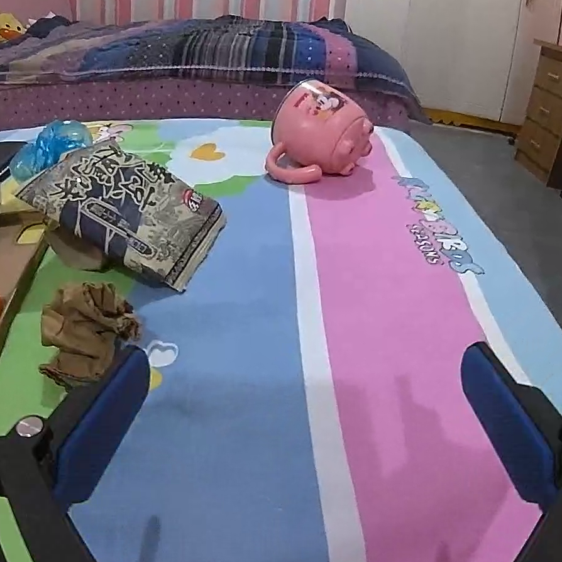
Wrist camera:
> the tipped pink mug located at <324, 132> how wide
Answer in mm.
92 millimeters
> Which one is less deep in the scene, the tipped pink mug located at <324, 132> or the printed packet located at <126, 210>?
the printed packet
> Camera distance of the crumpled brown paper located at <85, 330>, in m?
0.150 meters
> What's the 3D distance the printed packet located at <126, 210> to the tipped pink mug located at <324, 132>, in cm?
17.8 centimeters
